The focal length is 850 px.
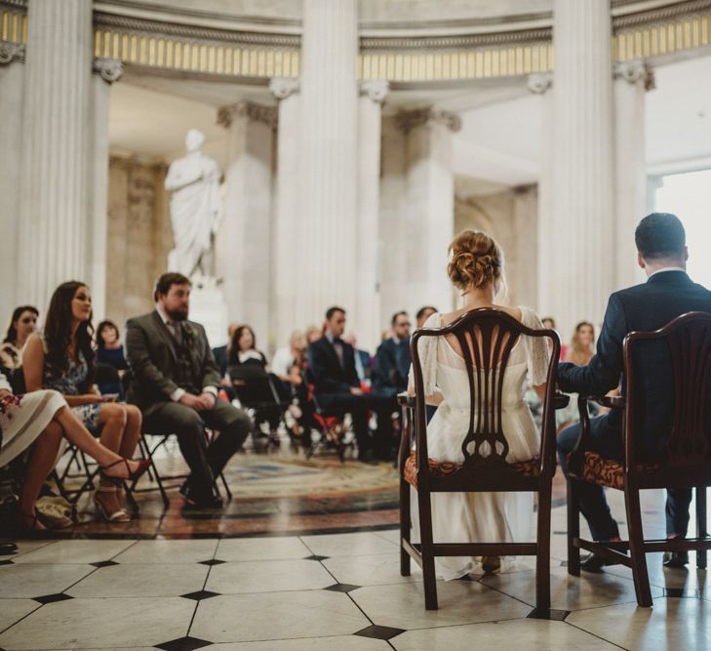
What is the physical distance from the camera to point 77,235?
10602 millimetres

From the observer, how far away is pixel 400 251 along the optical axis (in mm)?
14453

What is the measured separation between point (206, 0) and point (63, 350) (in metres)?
8.60

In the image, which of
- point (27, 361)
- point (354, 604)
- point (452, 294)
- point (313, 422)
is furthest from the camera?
point (452, 294)

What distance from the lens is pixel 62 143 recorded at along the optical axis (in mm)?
10531

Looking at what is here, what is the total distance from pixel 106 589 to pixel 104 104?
30.1 feet

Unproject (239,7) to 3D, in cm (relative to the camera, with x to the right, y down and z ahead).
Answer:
(-164, -450, 1198)

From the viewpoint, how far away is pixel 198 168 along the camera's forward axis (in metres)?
12.3

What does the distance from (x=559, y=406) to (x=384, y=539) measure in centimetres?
146

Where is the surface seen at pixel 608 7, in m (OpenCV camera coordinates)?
(3.25, -4.10, 10.90)

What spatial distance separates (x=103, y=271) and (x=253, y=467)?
5095mm

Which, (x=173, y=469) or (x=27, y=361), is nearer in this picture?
(x=27, y=361)

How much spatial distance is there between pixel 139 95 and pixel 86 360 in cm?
1089

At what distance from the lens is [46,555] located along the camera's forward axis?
3809mm

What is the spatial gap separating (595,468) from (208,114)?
13.8 meters

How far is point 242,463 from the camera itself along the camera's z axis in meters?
7.41

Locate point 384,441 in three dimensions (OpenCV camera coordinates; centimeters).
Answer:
(27, 107, 782)

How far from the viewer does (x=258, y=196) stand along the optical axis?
13891 millimetres

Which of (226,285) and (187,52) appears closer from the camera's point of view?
(187,52)

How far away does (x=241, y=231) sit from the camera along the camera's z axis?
45.2 feet

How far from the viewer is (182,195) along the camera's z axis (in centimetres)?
1238

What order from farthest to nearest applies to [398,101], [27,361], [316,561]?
[398,101]
[27,361]
[316,561]

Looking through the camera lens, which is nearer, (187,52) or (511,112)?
(187,52)
